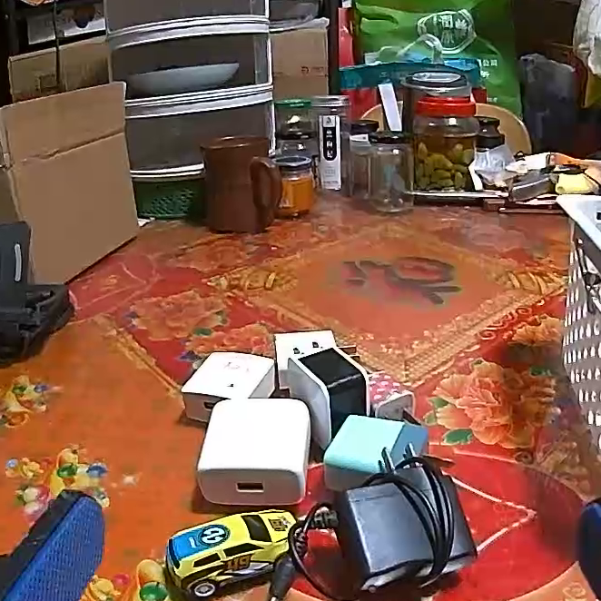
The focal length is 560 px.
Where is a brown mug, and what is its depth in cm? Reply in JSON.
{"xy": [239, 185], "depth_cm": 65.0}
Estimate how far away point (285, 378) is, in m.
0.360
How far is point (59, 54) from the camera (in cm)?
99.5
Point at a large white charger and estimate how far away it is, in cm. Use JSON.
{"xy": [254, 450], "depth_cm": 27.3}
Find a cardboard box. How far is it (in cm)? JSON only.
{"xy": [39, 190], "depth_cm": 48.1}
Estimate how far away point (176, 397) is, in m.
0.373
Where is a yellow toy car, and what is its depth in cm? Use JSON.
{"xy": [230, 553], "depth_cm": 22.5}
